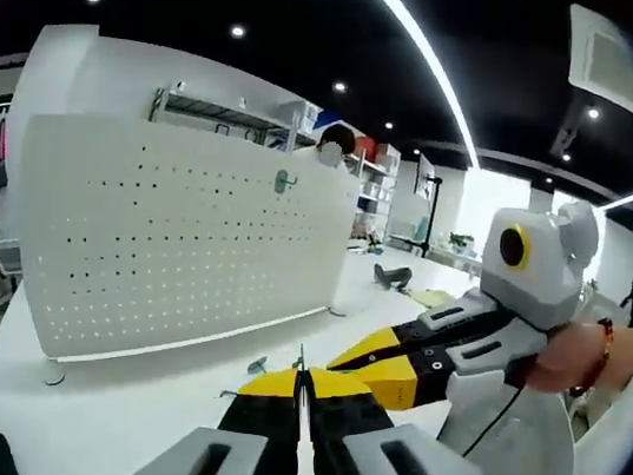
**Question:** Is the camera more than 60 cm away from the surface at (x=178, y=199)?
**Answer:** Nope.

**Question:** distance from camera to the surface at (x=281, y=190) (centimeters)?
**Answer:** Roughly 46.8 cm from the viewpoint.

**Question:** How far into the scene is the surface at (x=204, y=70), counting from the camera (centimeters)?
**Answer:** The surface at (x=204, y=70) sits about 224.9 cm away.

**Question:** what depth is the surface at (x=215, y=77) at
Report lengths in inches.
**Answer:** That's 94.2 in.

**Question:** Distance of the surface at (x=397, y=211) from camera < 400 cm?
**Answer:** Nope.

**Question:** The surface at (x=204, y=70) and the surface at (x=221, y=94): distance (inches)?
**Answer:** The distance is about 16.0 in.

